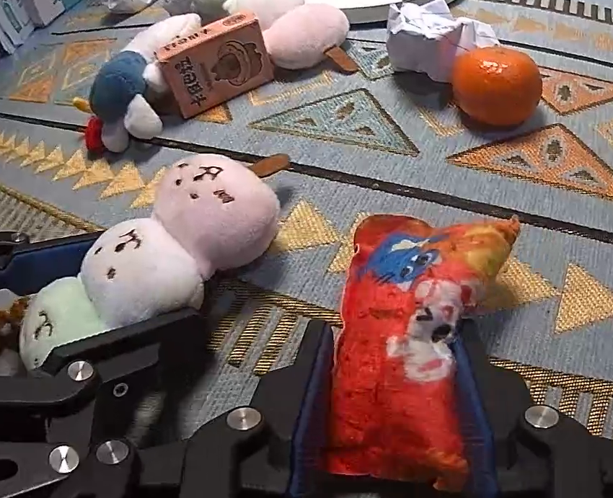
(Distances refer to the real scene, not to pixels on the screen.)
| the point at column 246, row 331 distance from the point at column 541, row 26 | 0.25 metres. |
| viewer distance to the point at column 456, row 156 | 0.18 metres. |
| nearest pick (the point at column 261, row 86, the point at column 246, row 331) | The point at column 246, row 331. |
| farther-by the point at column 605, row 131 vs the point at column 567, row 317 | 0.04 metres. |
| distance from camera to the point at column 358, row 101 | 0.21 metres. |
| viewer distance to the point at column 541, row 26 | 0.23 metres. |
